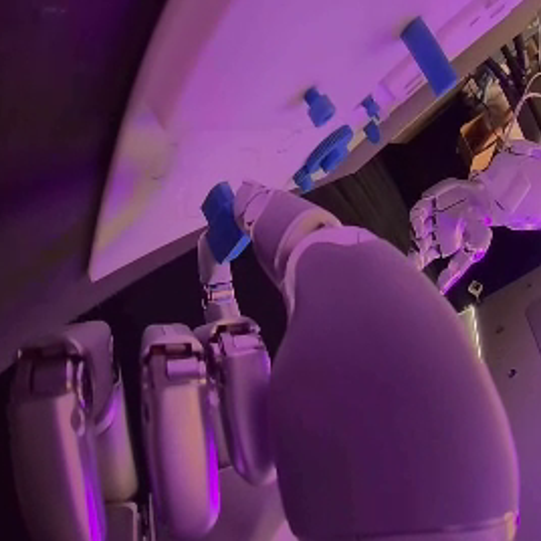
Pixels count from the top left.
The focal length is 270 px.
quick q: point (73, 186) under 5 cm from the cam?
Nope.
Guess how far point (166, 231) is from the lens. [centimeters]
19.0 cm.
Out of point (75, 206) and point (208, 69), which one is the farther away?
Point (75, 206).
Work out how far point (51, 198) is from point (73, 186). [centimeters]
1.0 cm.
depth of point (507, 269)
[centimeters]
222.8 cm.
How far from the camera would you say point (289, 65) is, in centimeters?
9.7 cm.
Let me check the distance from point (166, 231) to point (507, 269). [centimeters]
329.6 cm.
